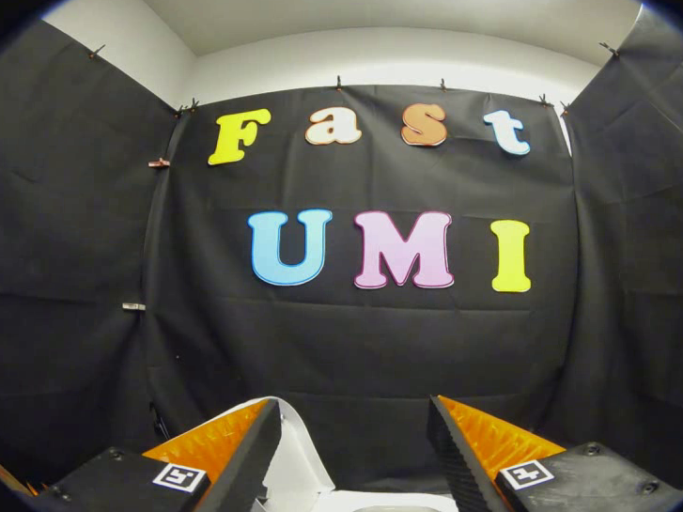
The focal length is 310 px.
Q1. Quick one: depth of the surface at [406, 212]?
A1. 113.4 centimetres

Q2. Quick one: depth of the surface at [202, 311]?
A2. 105.6 centimetres

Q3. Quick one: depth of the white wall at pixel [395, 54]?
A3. 158.3 centimetres

